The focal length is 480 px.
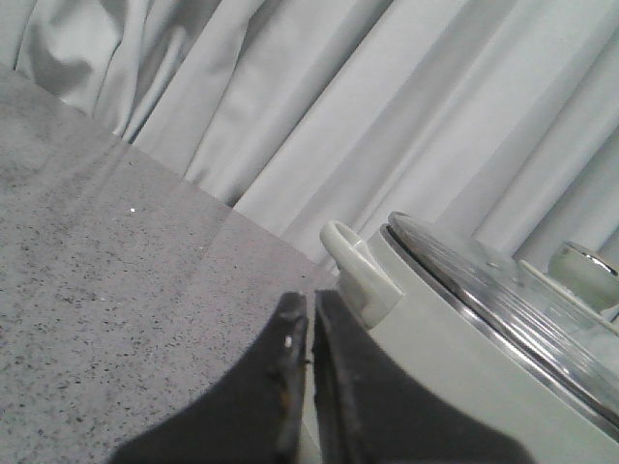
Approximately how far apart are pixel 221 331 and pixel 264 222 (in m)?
0.33

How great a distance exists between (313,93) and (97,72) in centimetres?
27.4

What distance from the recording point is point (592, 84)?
70.6 centimetres

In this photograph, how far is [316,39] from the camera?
2.025ft

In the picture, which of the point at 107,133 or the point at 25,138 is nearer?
the point at 25,138

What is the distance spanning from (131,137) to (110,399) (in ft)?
1.51

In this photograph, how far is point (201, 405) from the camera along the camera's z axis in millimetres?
65

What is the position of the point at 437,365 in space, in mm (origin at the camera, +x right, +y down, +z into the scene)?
(58, 70, 218)

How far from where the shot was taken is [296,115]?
0.65m

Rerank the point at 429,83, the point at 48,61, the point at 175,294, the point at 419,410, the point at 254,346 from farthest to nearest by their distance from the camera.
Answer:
the point at 429,83, the point at 48,61, the point at 175,294, the point at 254,346, the point at 419,410

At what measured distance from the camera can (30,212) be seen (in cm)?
33.9

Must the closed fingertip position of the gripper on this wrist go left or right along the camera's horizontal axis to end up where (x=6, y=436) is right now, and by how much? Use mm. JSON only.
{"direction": "left", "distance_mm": 118}

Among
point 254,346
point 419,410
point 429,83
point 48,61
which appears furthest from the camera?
point 429,83

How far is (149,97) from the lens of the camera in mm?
622

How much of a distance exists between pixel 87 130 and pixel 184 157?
124 mm

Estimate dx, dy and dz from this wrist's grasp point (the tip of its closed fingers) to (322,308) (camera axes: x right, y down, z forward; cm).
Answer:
(0.3, -1.2, -1.4)

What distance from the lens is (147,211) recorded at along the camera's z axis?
0.47 meters

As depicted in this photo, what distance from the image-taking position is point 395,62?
2.058 feet

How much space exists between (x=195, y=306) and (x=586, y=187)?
2.161 feet

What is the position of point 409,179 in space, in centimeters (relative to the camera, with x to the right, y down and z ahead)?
(14.5, -4.9, 69.6)

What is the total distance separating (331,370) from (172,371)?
23.2cm

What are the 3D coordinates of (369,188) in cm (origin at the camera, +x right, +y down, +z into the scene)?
(8.8, -3.5, 69.7)

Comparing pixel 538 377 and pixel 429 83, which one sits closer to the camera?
pixel 538 377

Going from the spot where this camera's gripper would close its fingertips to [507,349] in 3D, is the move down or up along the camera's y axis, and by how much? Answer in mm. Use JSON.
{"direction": "down", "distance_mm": 27}

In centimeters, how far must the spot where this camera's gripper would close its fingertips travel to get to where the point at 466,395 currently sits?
12.3

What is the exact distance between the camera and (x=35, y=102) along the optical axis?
0.54m
